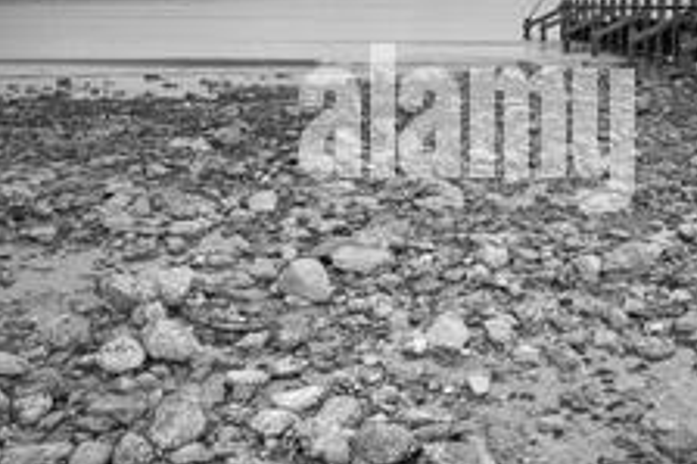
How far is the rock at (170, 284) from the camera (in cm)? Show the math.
Opposite edges: (152, 280), (193, 280)
True span ≈ 24.0 cm
Span in pixels = 193 - 152 = 41 px
Focal length ≈ 820 px
Depth = focal length · true span / span in pixels = 820 · 24.0 / 41 = 480.0 cm
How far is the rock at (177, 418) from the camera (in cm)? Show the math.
Opposite edges: (149, 424), (207, 424)
True span ≈ 24.6 cm
Span in pixels = 207 - 149 = 58 px
Depth = focal length · true span / span in pixels = 820 · 24.6 / 58 = 347.8 cm
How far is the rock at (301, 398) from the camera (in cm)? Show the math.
Opposite edges: (271, 402), (326, 388)
True span ≈ 25.4 cm
Span in pixels = √((326 - 271)² + (402 - 388)²) = 57 px
Depth = focal length · true span / span in pixels = 820 · 25.4 / 57 = 365.4 cm
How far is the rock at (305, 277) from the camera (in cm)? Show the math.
Opposite edges: (277, 284), (332, 284)
True span ≈ 33.1 cm
Span in pixels = 332 - 277 = 55 px
Depth = focal length · true span / span in pixels = 820 · 33.1 / 55 = 493.5 cm
